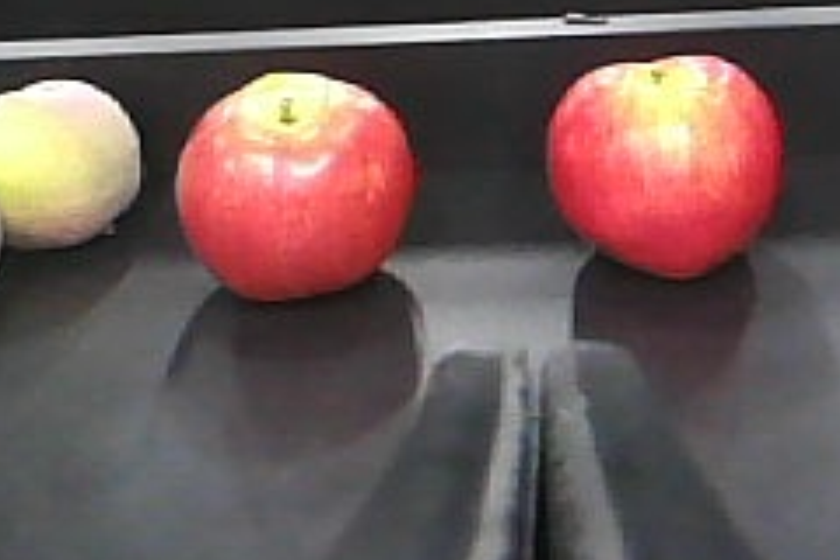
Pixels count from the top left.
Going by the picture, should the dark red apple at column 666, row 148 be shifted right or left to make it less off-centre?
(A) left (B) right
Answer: (A) left
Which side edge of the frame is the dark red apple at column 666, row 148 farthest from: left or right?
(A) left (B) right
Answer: (A) left
